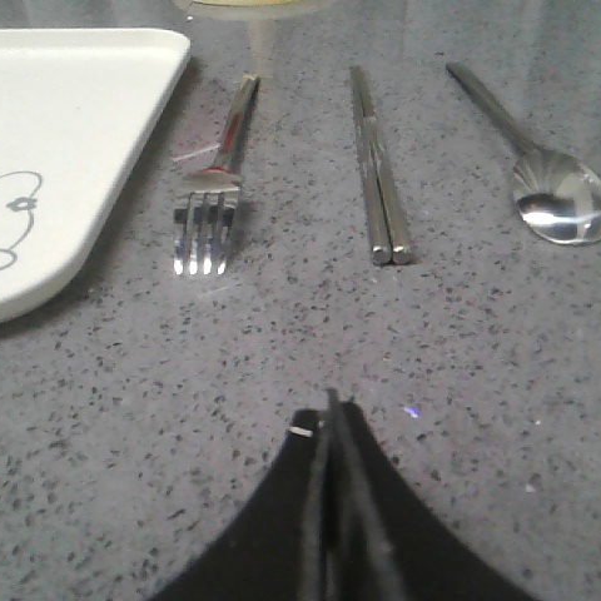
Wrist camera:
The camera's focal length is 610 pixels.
### If the spoon at (561, 199) and the slim shiny metal utensil at (388, 232) are sorted by x with reverse=True, which ends up last, the slim shiny metal utensil at (388, 232) or the spoon at (561, 199)?
The slim shiny metal utensil

### Would a gripper moving from the slim shiny metal utensil at (388, 232) to the spoon at (561, 199) need to go rightward in the frame?
Yes

